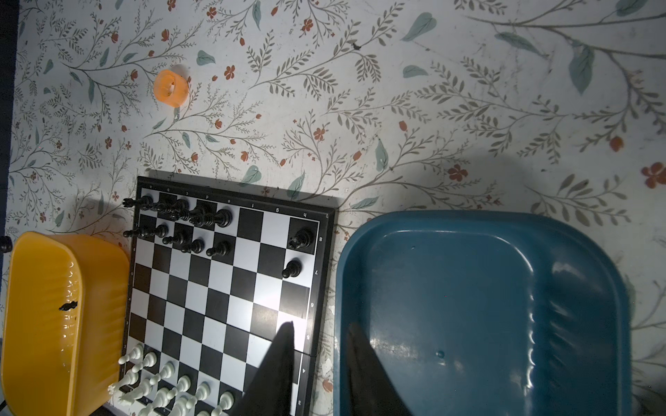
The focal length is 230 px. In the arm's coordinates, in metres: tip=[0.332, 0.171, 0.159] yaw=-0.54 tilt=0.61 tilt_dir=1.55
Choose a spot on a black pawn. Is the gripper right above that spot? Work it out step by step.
Black pawn: pixel (292, 270)
Where the gripper would land: (364, 266)
Error right in the image ≈ -0.068 m
Error up in the image ≈ -0.006 m
Image right, in the arm's axes = (cos(yaw), sin(yaw)) = (cos(-0.54), sin(-0.54)) = (0.858, -0.514)
Image up, in the arm's axes = (-sin(yaw), cos(yaw)) = (0.514, 0.858)
Move = error right × image right + error up × image up = -0.068 × (0.858, -0.514) + (-0.006) × (0.514, 0.858) = (-0.061, 0.030) m
Target = tip + move = (0.332, 0.171) + (-0.061, 0.030) = (0.271, 0.201) m
Distance to move = √((-0.061)² + 0.030²) = 0.068 m
Lined up (within 0.02 m)? 0.068 ≥ 0.02, so no
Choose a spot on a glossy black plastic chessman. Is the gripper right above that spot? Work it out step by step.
Glossy black plastic chessman: pixel (142, 231)
Where the gripper would land: (364, 266)
Error right in the image ≈ -0.287 m
Error up in the image ≈ 0.026 m
Image right, in the arm's axes = (cos(yaw), sin(yaw)) = (cos(-0.54), sin(-0.54)) = (0.858, -0.514)
Image up, in the arm's axes = (-sin(yaw), cos(yaw)) = (0.514, 0.858)
Move = error right × image right + error up × image up = -0.287 × (0.858, -0.514) + 0.026 × (0.514, 0.858) = (-0.233, 0.170) m
Target = tip + move = (0.332, 0.171) + (-0.233, 0.170) = (0.099, 0.341) m
Distance to move = √((-0.233)² + 0.170²) = 0.288 m
Lined up (within 0.02 m)? 0.288 ≥ 0.02, so no
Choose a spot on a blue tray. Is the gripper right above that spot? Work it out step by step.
Blue tray: pixel (484, 299)
Where the gripper would land: (364, 266)
Error right in the image ≈ 0.100 m
Error up in the image ≈ -0.023 m
Image right, in the arm's axes = (cos(yaw), sin(yaw)) = (cos(-0.54), sin(-0.54)) = (0.858, -0.514)
Image up, in the arm's axes = (-sin(yaw), cos(yaw)) = (0.514, 0.858)
Move = error right × image right + error up × image up = 0.100 × (0.858, -0.514) + (-0.023) × (0.514, 0.858) = (0.074, -0.071) m
Target = tip + move = (0.332, 0.171) + (0.074, -0.071) = (0.406, 0.100) m
Distance to move = √(0.074² + (-0.071)²) = 0.103 m
Lined up (within 0.02 m)? 0.103 ≥ 0.02, so no
